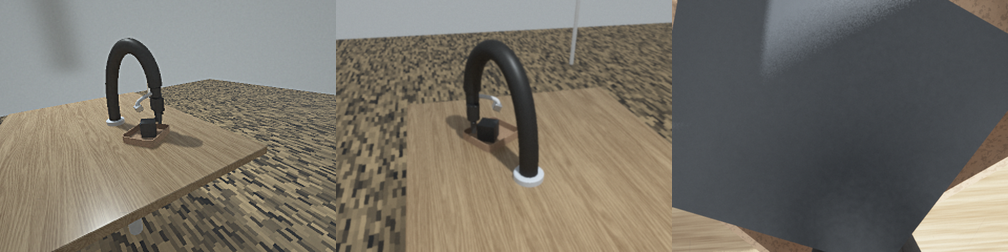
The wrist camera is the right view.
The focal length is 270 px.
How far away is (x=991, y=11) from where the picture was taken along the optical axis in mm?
101

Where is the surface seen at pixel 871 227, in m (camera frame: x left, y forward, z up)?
(-0.008, 0.064, -0.025)

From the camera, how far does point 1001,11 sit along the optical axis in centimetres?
10.2

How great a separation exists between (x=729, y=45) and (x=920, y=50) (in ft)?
0.108

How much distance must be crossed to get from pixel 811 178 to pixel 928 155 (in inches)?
0.99

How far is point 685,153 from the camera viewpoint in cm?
5.4

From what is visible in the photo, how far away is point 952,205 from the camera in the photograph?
14.7cm

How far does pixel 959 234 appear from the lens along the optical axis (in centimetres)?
15.7

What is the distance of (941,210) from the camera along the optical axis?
14.8 cm

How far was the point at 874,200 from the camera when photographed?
0.199 feet

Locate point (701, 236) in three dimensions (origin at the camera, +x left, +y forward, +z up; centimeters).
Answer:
(7.9, 15.1, -6.3)

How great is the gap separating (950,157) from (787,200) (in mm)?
37

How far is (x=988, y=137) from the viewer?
113 mm

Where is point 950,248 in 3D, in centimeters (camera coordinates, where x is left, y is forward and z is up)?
(-6.8, 16.2, -7.5)

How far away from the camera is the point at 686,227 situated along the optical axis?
148 millimetres
